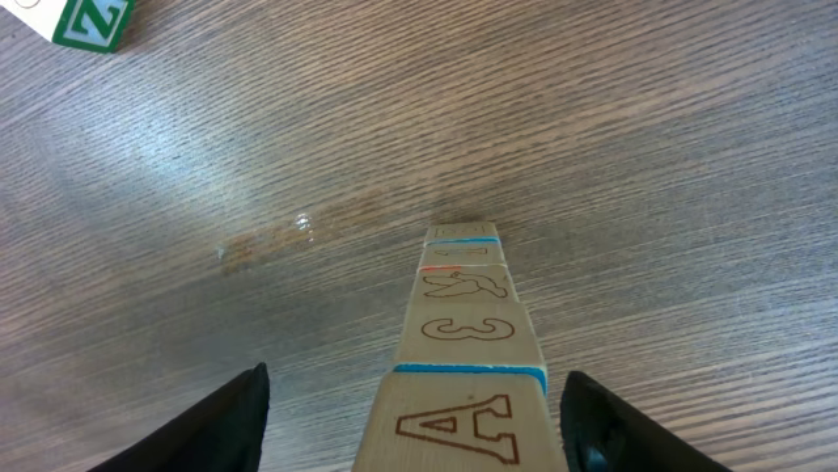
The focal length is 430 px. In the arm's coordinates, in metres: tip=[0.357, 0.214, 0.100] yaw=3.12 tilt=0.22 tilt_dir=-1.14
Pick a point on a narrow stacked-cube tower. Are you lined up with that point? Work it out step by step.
Narrow stacked-cube tower: at (461, 414)
Spot straight below the gripper: (439, 255)
Error right in the image: about 0.010 m
Error up in the image: about 0.012 m, ignoring height (the point only appears below the landing spot because of the viewpoint)
Image right, in the arm's axes = (cos(yaw), sin(yaw)) = (cos(3.12), sin(3.12)) = (-1.000, 0.022)
Image up, in the arm's axes = (-sin(yaw), cos(yaw)) = (-0.022, -1.000)
Move = error right * image right + error up * image up = 0.010 * (-1.000, 0.022) + 0.012 * (-0.022, -1.000) = (-0.010, -0.012) m
Target = tip + move = (0.357, 0.214) + (-0.010, -0.012) = (0.347, 0.202) m
Distance to move = sqrt((-0.010)^2 + (-0.012)^2) = 0.016 m
Lined up (within 0.02 m)? 0.016 < 0.02, so yes
